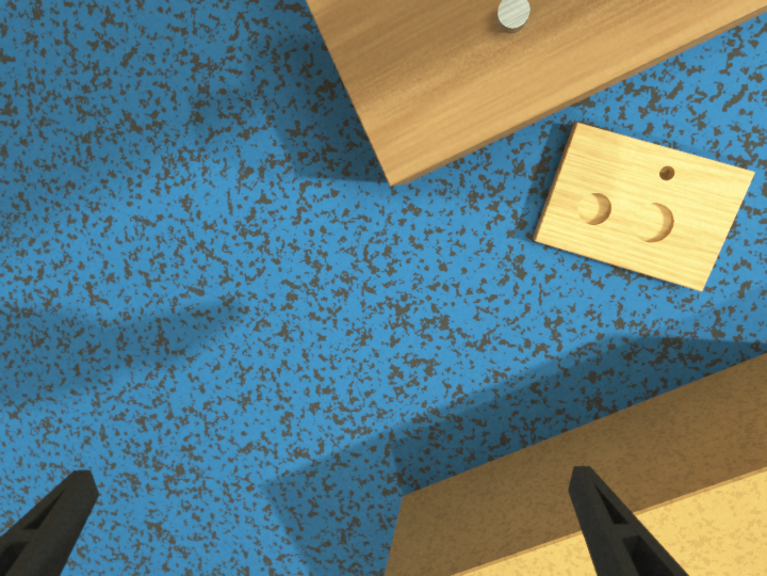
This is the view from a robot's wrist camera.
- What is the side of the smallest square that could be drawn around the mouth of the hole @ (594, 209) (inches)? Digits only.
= 0.5
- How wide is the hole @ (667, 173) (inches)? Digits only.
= 0.2
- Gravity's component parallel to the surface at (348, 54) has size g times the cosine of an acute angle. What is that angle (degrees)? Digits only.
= 90
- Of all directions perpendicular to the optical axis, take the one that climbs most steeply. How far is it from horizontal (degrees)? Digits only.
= 15
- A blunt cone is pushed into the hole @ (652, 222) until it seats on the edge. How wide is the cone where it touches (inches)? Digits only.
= 0.6
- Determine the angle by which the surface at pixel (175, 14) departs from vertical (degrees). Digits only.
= 90
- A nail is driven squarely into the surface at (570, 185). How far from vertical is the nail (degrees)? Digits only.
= 0
